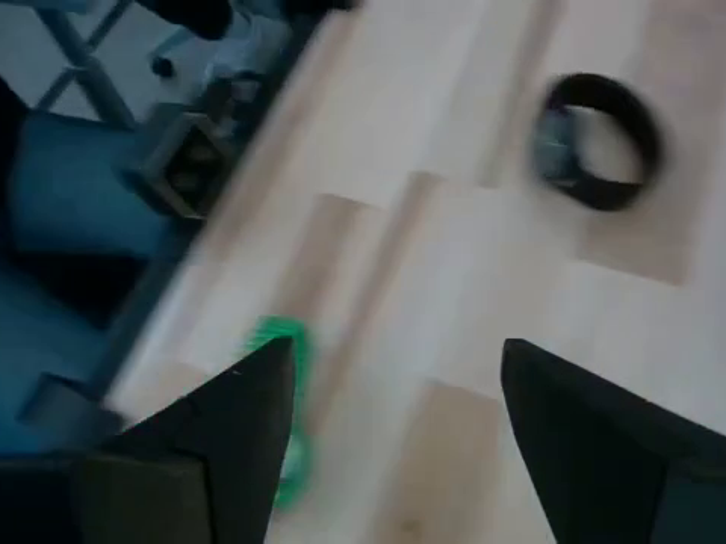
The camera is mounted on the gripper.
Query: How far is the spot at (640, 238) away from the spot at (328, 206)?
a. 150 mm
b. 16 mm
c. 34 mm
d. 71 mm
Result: a
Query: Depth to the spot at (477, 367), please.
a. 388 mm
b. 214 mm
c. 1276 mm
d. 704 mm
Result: b
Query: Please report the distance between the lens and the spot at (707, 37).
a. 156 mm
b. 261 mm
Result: b
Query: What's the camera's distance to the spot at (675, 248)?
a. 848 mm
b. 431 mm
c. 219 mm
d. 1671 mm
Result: c
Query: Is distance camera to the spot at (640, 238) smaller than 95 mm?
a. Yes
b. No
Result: b
